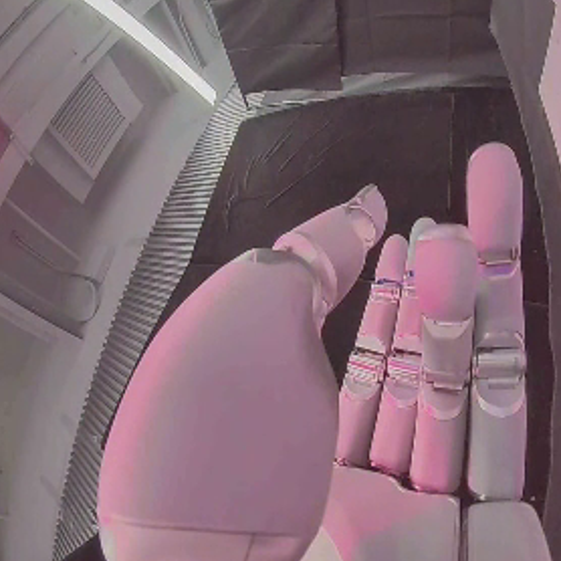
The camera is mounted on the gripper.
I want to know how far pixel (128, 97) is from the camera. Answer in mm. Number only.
1874

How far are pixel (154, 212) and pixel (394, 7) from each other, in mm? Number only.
1523

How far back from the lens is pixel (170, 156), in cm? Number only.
183.9

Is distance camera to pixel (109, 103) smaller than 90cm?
no

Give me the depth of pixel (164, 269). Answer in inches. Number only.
51.8

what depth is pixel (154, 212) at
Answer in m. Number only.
1.613

